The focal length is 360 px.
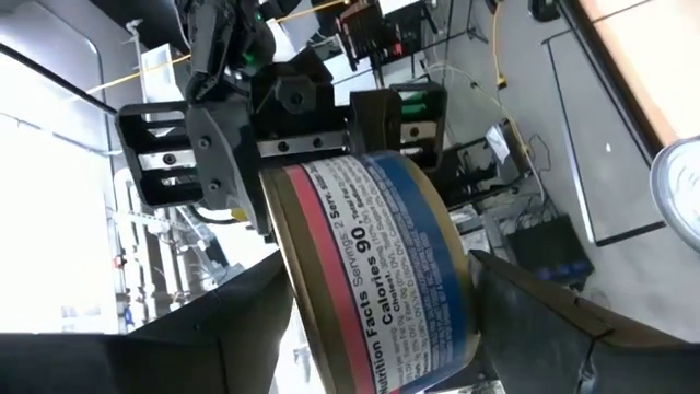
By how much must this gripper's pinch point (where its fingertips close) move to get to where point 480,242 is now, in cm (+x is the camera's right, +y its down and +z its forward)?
(121.2, 37.7, 328.3)

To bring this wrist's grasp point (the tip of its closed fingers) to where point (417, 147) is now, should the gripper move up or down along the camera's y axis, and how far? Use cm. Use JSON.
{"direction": "up", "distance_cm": 5.3}

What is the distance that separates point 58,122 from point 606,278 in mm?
3956

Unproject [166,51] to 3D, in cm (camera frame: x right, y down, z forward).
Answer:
(-160.2, -128.0, 300.9)

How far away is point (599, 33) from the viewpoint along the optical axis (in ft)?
1.61

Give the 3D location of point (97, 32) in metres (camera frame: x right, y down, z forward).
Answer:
(-2.097, -1.385, 2.870)

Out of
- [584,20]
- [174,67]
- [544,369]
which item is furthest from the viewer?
[174,67]

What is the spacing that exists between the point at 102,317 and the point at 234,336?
2.50 metres

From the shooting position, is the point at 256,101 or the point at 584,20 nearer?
the point at 256,101

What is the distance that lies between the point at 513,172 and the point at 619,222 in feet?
4.08

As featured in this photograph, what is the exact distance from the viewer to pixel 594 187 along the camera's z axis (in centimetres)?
236.5

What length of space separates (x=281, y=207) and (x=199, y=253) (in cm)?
286.1

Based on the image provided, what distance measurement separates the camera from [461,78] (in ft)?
13.74

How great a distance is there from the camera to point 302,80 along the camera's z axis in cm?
19.6

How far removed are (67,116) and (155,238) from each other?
0.99m

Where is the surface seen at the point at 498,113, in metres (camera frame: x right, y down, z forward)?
(1.442, -0.875, 3.512)

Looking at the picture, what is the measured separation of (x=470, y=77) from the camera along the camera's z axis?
3907 mm

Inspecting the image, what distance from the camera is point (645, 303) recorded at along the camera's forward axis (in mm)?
2242

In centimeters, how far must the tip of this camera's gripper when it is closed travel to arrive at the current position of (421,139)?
12.9

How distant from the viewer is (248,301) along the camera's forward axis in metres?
0.07

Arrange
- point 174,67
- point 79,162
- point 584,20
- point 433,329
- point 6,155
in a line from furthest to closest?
1. point 174,67
2. point 79,162
3. point 6,155
4. point 584,20
5. point 433,329

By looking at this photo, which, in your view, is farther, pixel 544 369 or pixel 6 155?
pixel 6 155

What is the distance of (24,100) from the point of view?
2125mm

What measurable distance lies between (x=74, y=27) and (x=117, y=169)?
1.21m

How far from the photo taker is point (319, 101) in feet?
0.66

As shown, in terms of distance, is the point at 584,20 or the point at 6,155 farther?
the point at 6,155

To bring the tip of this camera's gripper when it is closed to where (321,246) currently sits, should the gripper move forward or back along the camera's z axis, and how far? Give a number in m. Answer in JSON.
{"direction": "back", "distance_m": 0.021}
